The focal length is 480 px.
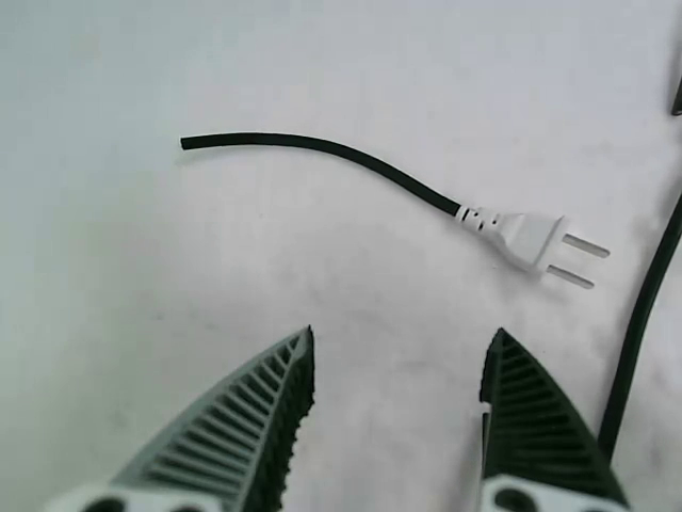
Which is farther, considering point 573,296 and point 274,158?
point 274,158

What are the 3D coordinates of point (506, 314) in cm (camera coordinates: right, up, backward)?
(6.1, -2.1, -17.8)

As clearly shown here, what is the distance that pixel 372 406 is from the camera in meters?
0.176

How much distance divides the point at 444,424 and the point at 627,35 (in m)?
0.177

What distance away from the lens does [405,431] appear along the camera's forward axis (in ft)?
0.563

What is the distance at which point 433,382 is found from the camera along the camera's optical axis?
6.89 inches

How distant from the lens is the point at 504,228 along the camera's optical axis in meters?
0.177

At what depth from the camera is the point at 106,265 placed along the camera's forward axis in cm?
21.7

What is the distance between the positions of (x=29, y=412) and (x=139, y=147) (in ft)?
0.414

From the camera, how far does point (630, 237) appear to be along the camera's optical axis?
0.583ft

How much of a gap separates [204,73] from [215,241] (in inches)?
3.59

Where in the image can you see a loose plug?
(525, 236)

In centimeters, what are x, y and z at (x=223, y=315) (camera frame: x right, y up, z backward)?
(-4.9, -2.4, -19.9)

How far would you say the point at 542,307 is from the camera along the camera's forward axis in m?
0.176

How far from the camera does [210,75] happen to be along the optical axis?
240 millimetres

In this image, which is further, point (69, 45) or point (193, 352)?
point (69, 45)

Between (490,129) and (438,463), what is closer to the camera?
(438,463)

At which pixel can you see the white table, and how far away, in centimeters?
(128, 277), 21.2 centimeters

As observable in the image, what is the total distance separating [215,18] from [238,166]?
9.0cm
